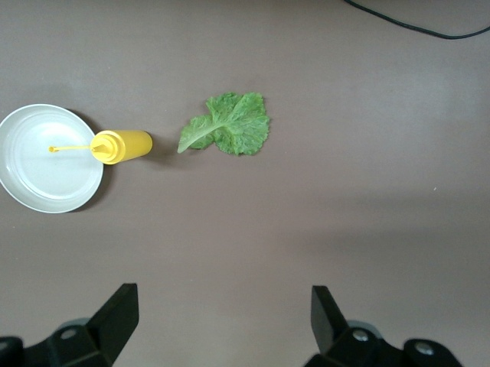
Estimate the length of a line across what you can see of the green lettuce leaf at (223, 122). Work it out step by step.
Physical size ~ 14.0 cm
Edges: (190, 121), (268, 124)
Size in the image = sqrt((268 - 190)**2 + (124 - 121)**2) = 78 px
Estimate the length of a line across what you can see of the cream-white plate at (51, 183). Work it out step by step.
Physical size ~ 19.6 cm
Edges: (51, 105), (51, 212)
Size in the image = 212 - 105 = 107 px
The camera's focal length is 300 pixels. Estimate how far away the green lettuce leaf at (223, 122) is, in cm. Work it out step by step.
Depth = focal length * physical size / size in the image = 300 * 14.0 / 78 = 53.8 cm
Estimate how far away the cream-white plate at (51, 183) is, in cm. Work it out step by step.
Depth = focal length * physical size / size in the image = 300 * 19.6 / 107 = 55.0 cm
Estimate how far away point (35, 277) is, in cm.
59.5
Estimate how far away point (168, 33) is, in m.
0.519
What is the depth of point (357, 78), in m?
0.532
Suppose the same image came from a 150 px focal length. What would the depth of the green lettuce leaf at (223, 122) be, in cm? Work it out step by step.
Depth = focal length * physical size / size in the image = 150 * 14.0 / 78 = 26.9 cm
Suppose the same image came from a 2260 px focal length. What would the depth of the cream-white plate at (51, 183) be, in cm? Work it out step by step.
Depth = focal length * physical size / size in the image = 2260 * 19.6 / 107 = 414.0 cm
